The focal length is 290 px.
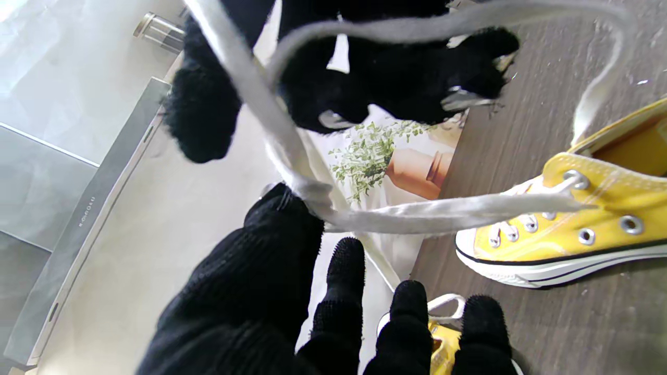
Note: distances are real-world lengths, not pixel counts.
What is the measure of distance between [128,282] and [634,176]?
589 millimetres

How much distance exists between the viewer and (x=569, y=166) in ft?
0.40

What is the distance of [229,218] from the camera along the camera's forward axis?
49.9 centimetres

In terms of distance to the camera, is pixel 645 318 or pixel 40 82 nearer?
pixel 645 318

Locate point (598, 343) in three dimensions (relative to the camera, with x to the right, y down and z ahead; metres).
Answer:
(0.144, 0.073, 0.145)

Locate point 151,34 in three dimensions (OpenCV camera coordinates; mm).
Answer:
(-333, -326, 548)

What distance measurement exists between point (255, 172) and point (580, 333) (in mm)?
466

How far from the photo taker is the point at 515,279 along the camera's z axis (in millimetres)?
190

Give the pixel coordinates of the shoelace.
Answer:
[448,209]

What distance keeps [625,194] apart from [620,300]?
7.1 centimetres

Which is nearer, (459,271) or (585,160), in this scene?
(585,160)

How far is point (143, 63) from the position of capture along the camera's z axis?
21.20 inches

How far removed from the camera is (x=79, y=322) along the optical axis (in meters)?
0.45

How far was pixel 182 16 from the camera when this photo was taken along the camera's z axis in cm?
55.7

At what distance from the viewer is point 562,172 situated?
126mm

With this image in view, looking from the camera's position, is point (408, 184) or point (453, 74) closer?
point (453, 74)

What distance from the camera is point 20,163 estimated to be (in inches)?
20.27

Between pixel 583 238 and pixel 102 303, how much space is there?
0.60 m
